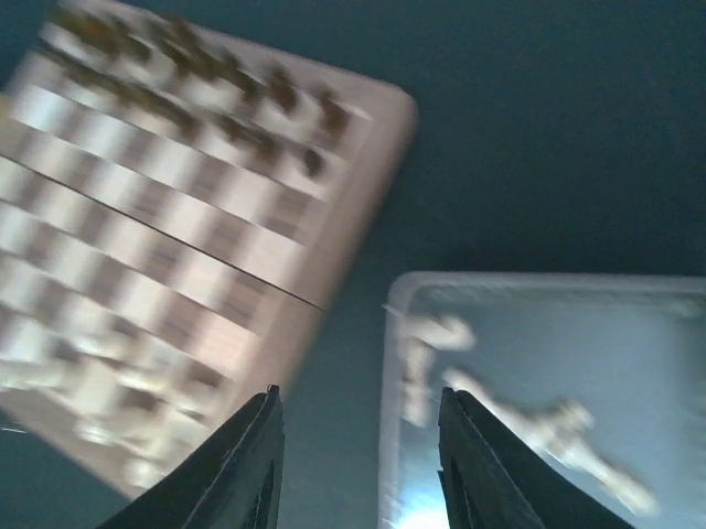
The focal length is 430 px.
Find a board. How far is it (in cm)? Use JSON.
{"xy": [174, 261], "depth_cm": 26.7}
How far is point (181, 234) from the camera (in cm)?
27.0
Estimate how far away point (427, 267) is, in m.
0.262
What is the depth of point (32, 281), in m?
0.285
